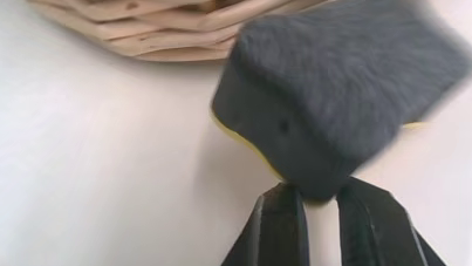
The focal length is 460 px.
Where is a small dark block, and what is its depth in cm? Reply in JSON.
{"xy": [343, 89], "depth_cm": 8.4}
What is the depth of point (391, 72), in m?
0.091
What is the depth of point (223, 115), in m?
0.095
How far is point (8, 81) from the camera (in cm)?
16.4
